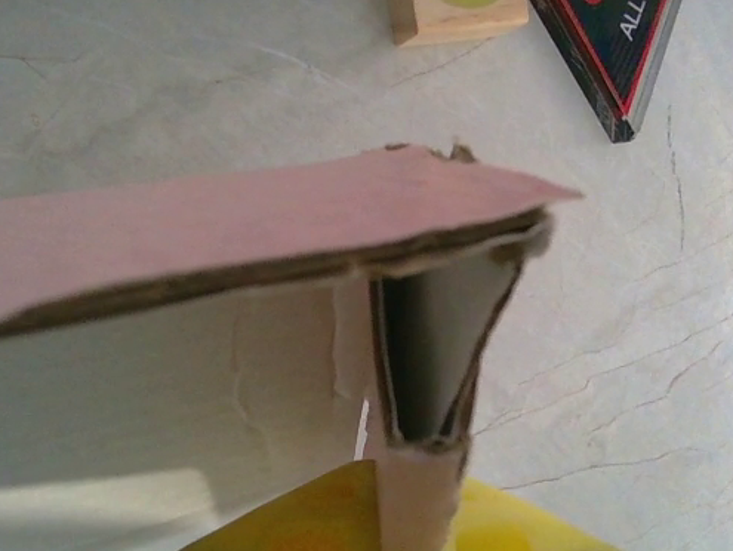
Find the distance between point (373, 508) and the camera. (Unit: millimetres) 76 millimetres
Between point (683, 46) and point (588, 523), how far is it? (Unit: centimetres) 15.2 centimetres
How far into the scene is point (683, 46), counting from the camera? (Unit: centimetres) 17.3 centimetres
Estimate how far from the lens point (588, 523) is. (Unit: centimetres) 18.2 centimetres
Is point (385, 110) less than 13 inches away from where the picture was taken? yes
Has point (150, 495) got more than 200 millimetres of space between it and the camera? no
